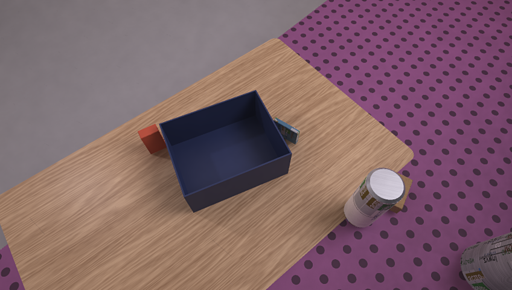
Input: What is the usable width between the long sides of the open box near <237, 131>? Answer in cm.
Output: approximately 14 cm
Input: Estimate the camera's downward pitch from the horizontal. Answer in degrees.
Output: approximately 61°
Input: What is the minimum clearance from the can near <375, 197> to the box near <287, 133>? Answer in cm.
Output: approximately 14 cm
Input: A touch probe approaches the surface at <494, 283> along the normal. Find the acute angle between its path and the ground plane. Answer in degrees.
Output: approximately 0°
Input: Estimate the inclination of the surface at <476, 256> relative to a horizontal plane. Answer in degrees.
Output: approximately 90°
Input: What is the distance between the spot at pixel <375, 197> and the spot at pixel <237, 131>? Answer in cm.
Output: approximately 30 cm
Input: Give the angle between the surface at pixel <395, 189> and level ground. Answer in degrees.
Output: approximately 0°
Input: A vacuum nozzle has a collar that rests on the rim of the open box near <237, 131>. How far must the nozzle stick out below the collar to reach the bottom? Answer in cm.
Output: approximately 8 cm
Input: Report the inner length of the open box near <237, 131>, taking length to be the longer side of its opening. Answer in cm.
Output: approximately 18 cm
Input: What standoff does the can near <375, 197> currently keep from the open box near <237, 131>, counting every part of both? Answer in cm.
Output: approximately 11 cm
